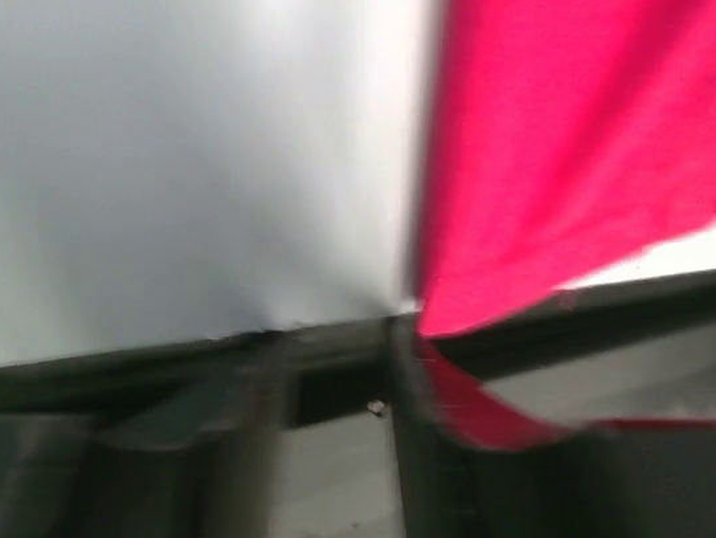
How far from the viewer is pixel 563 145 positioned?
0.443ft

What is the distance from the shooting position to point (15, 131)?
76 mm

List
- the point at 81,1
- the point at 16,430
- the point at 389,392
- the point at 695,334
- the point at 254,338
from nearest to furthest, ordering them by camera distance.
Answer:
the point at 16,430
the point at 81,1
the point at 254,338
the point at 389,392
the point at 695,334

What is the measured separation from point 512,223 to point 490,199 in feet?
0.046

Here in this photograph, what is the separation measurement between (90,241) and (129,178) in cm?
1.4

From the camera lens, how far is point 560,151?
136 millimetres

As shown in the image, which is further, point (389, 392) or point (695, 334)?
point (695, 334)

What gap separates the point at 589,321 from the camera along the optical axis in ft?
0.693

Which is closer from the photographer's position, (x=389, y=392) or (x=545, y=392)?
(x=389, y=392)

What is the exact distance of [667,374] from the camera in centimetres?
26.7

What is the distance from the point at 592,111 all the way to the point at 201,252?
0.103 metres

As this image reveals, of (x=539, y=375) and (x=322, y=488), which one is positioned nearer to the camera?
(x=322, y=488)

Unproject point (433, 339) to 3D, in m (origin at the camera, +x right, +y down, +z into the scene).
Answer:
(0.024, 0.023, 0.170)

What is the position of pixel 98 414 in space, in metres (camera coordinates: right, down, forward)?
(-0.061, 0.034, 0.118)

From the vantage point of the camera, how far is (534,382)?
0.201 m

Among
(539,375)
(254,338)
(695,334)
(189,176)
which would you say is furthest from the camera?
(695,334)

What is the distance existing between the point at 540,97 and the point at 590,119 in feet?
0.074

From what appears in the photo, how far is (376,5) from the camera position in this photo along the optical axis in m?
0.093

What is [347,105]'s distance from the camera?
101mm

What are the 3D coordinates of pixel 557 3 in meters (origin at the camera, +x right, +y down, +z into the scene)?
(0.041, -0.055, 0.108)

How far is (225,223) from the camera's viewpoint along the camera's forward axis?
10.3 cm

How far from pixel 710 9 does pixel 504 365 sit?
0.119 meters

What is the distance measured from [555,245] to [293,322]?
83 millimetres
